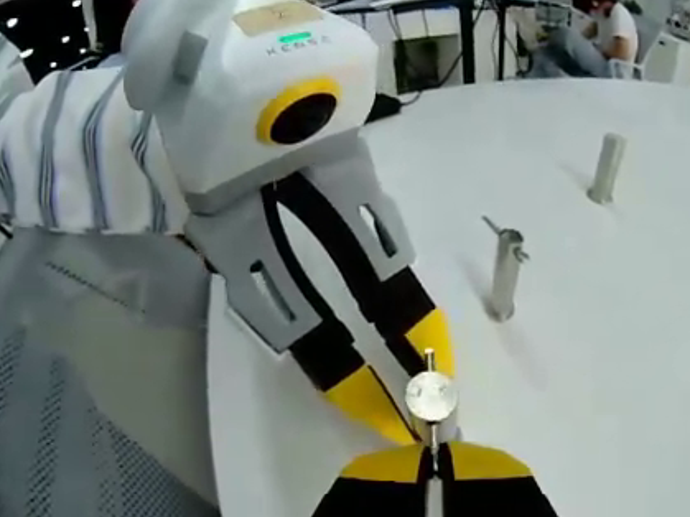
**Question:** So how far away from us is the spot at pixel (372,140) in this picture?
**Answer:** about 16.1 in

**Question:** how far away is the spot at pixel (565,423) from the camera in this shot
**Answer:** about 5.5 in

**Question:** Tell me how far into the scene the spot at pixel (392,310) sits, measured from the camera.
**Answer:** about 5.8 in

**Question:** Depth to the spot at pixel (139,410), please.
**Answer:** about 7.1 in

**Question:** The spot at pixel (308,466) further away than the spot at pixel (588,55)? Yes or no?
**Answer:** no

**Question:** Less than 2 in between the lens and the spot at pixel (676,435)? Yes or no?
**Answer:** no

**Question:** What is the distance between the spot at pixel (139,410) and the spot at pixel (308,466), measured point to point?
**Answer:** about 4.6 in

